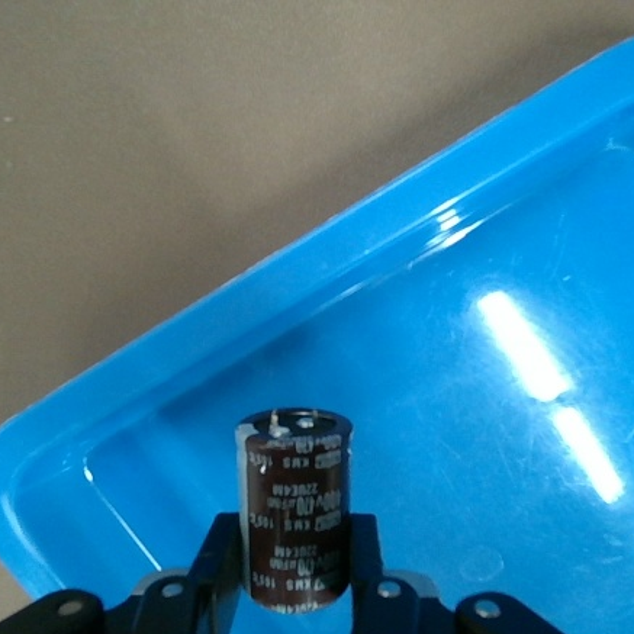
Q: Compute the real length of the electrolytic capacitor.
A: 5.0 cm
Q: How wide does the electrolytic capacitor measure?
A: 2.6 cm
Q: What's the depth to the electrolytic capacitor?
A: 12.9 cm
